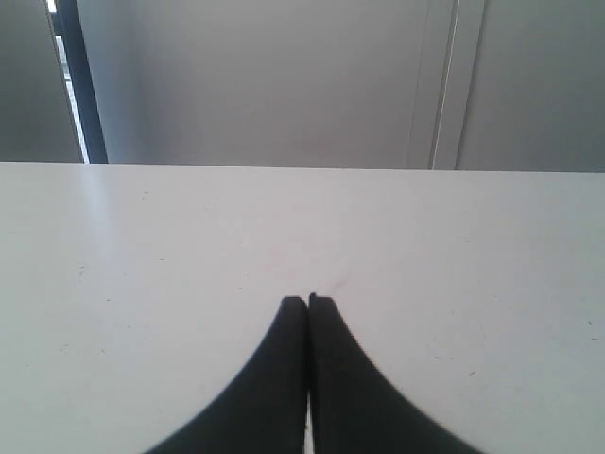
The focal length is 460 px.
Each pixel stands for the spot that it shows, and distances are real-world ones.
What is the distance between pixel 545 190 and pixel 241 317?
0.518m

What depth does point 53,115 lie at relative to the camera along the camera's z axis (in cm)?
98.7

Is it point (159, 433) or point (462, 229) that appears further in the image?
point (462, 229)

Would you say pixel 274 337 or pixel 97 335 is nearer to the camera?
pixel 274 337

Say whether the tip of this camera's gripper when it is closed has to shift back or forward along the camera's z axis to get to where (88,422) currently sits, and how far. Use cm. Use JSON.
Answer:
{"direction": "forward", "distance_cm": 18.9}

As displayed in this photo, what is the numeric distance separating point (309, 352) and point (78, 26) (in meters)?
1.029

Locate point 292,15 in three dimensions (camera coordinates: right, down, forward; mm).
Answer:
(-17, -379, 932)

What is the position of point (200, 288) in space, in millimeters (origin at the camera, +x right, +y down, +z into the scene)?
(-95, 79, 443)

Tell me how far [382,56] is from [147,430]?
0.841m

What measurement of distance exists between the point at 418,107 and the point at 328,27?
25.3 cm

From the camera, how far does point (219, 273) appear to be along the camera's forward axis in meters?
0.467

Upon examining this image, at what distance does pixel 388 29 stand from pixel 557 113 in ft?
1.335

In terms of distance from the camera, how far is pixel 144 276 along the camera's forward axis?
0.461m

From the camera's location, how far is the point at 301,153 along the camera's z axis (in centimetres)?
106.5

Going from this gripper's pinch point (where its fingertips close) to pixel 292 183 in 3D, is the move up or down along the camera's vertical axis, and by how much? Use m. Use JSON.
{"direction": "up", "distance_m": 0.066}

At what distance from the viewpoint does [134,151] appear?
107.5 cm

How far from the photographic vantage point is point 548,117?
1005mm

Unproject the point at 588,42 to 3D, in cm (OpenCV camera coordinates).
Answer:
(57.3, -32.6, 93.6)

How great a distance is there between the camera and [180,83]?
1001 millimetres

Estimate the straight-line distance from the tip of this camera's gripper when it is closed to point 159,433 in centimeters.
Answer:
23.5

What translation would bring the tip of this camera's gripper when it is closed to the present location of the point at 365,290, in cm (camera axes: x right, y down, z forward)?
(6.1, 5.0, 33.0)

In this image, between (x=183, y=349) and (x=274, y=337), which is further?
(x=183, y=349)

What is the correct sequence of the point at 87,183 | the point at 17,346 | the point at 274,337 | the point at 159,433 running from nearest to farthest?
1. the point at 274,337
2. the point at 159,433
3. the point at 17,346
4. the point at 87,183

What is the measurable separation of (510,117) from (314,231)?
0.665m

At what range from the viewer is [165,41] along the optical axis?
961mm

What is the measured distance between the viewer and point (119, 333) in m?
0.386

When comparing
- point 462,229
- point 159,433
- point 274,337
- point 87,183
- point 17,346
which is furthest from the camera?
point 87,183
